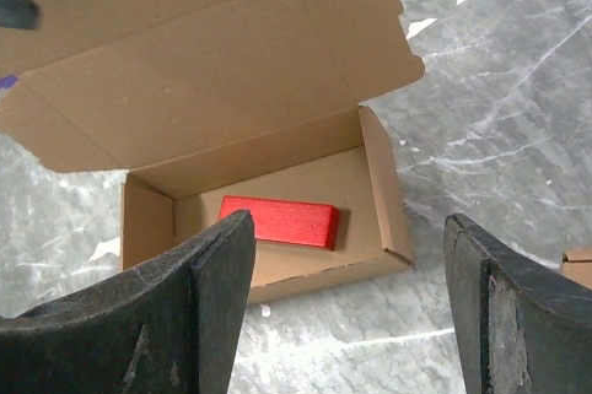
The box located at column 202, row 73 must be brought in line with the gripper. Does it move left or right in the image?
right

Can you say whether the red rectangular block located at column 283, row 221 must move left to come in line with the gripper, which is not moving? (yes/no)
No

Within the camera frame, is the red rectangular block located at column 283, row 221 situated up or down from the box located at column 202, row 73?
down

